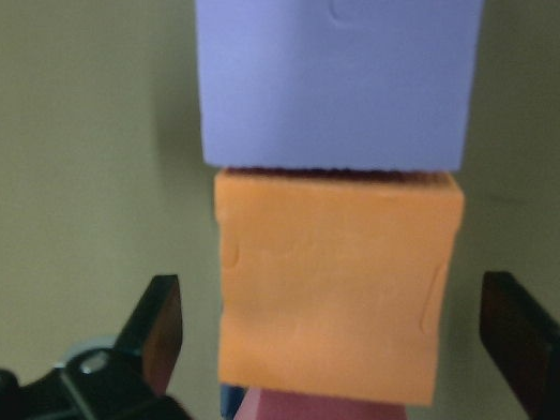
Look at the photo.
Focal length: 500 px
To point straight at the purple block at (339, 12), the robot's hand shifts in its camera picture up.
The distance from the fingertips to the orange block at (336, 256) is 4.3 cm.
